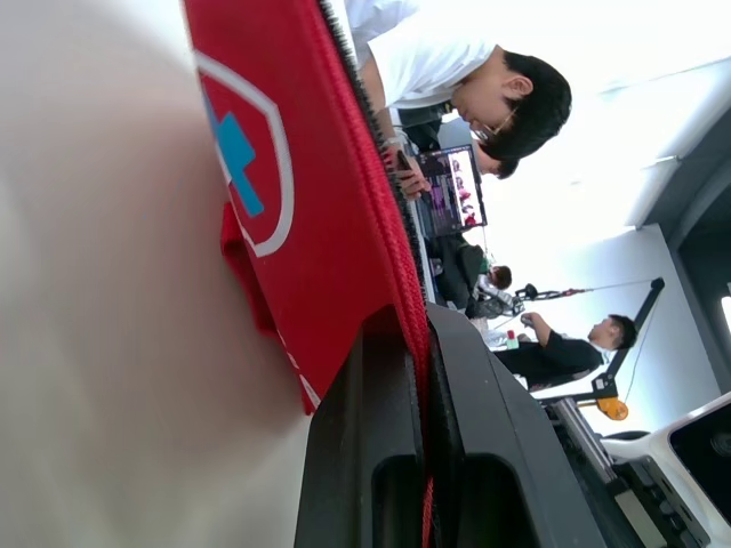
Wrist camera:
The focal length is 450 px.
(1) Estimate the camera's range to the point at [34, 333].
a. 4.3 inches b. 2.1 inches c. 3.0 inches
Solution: a
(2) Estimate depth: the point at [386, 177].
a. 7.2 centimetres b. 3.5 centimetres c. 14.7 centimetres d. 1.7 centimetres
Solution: a
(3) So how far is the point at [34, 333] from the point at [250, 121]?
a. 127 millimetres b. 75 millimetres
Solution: b
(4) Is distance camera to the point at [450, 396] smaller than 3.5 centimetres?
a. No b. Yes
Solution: a
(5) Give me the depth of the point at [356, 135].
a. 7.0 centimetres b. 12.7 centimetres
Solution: a
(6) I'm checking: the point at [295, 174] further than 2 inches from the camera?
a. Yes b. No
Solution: a
